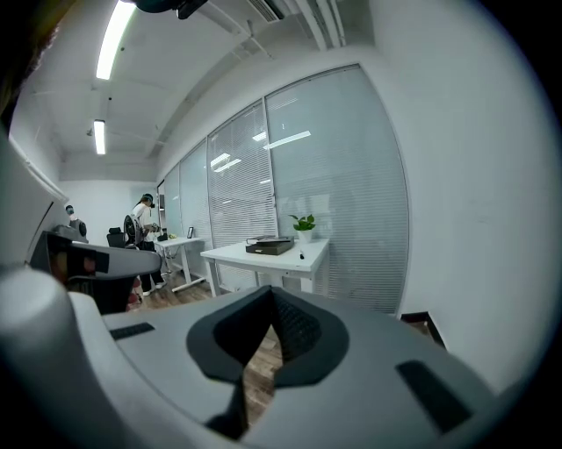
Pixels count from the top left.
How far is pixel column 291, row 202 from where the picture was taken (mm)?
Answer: 1175 millimeters
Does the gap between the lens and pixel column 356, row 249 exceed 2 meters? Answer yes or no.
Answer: no
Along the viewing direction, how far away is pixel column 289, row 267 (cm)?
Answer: 54.5 centimeters
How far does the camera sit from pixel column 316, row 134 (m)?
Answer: 1.001 meters
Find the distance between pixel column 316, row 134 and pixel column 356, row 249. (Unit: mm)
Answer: 1019 millimeters
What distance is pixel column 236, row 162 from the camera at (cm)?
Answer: 147.3 centimeters
